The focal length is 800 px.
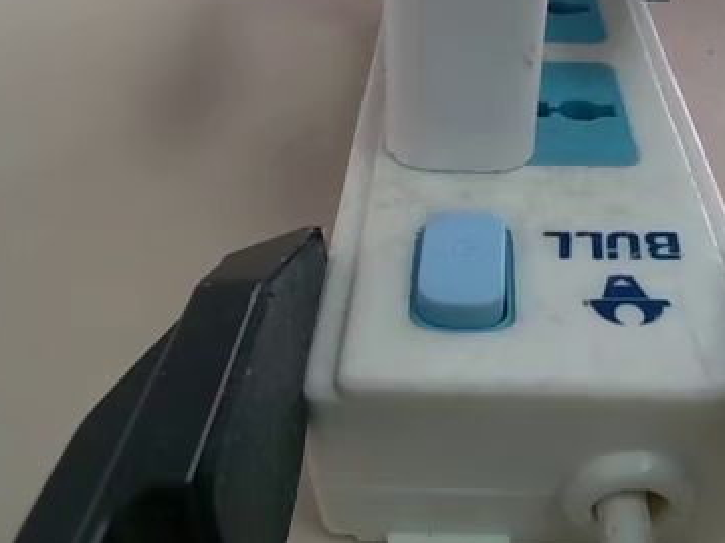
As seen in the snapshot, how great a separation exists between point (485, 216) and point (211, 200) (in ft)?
0.238

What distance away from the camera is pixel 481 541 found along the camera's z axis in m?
0.106

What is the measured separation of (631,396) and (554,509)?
0.074 feet

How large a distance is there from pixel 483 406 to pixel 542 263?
0.076 ft

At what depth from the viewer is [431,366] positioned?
3.57 inches

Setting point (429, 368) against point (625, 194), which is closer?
point (429, 368)

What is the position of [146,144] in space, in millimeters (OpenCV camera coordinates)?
(-46, -27, 174)

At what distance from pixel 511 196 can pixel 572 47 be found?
5.0cm

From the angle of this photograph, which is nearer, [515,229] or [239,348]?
[239,348]

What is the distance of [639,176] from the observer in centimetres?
11.7

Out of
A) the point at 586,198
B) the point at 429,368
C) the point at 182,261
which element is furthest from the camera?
the point at 182,261

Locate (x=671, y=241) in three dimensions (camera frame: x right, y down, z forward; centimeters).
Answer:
(4.2, -0.4, 10.5)

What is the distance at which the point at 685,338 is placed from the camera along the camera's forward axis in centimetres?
9.1

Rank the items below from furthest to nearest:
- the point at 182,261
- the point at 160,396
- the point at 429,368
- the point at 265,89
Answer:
the point at 265,89, the point at 182,261, the point at 429,368, the point at 160,396

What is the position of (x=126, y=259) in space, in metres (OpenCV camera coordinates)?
(-0.042, -0.003, 0.149)

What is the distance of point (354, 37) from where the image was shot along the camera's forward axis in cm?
20.7

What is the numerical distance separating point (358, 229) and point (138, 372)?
0.046 meters

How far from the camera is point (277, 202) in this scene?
16.1cm

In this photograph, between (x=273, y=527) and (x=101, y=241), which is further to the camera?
(x=101, y=241)

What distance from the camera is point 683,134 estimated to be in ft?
0.411

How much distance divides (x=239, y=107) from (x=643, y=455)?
4.95 inches

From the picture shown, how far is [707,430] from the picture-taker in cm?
8.8

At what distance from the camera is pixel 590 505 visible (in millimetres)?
96
